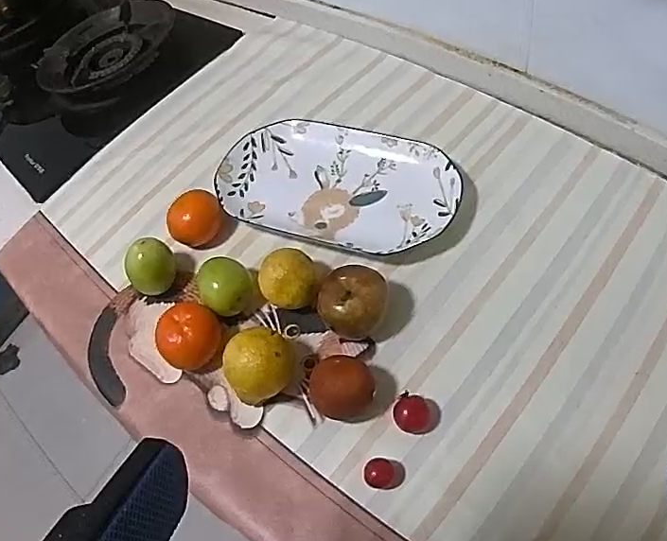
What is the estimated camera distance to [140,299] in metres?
0.616

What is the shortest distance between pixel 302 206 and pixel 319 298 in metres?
0.148

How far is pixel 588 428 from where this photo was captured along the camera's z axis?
457mm

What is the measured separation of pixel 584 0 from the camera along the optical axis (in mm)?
514

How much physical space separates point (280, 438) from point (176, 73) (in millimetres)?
589

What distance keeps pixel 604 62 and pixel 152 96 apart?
0.617m

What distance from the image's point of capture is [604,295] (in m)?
0.522

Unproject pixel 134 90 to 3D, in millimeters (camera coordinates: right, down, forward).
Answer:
(-311, -272, 833)

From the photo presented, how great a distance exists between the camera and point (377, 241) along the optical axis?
591 millimetres

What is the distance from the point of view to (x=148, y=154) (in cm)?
74.4

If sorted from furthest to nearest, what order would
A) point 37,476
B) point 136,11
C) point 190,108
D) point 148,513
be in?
point 37,476
point 136,11
point 190,108
point 148,513

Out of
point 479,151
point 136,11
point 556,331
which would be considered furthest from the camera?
point 136,11

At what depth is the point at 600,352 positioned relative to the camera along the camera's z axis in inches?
19.36

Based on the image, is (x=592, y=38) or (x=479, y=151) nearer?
(x=592, y=38)

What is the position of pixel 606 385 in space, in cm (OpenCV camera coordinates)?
(24.1, 10.4, 47.4)

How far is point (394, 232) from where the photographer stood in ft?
1.952

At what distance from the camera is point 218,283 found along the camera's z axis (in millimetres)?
551

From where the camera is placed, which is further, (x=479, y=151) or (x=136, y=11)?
(x=136, y=11)

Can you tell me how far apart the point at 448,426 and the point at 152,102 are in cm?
61.7

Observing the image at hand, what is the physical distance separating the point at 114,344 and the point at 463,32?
0.544 m

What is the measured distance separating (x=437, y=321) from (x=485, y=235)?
11.2 cm

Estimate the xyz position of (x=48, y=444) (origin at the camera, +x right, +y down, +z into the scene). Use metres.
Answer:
(-0.787, 0.457, 1.406)

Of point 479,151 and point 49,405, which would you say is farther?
point 49,405
